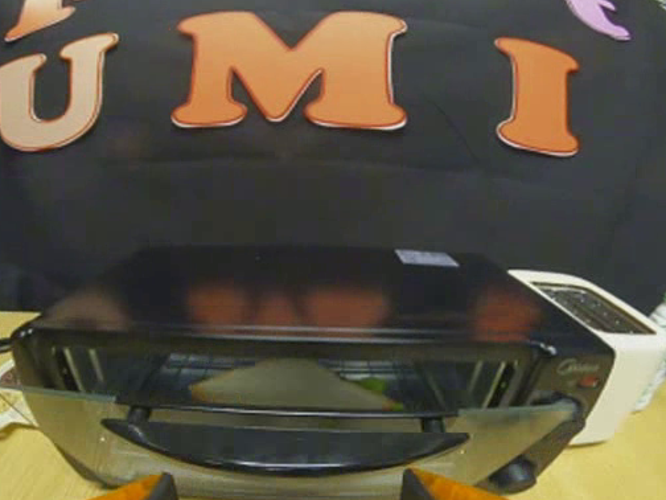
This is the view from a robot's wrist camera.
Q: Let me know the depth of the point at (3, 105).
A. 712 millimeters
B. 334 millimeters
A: A. 712 millimeters
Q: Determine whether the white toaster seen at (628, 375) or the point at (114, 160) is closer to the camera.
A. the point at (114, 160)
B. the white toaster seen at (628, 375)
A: B. the white toaster seen at (628, 375)
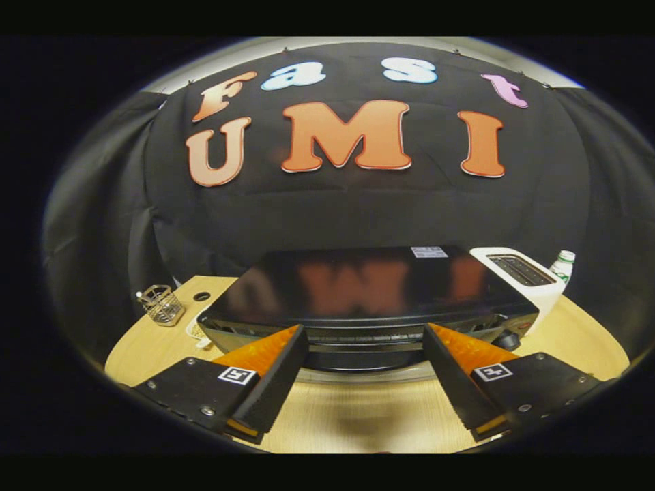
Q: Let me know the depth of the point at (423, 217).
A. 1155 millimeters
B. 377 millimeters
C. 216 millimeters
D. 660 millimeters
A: D. 660 millimeters
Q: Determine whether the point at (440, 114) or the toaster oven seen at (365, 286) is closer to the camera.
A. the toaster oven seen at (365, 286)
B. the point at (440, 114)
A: A. the toaster oven seen at (365, 286)
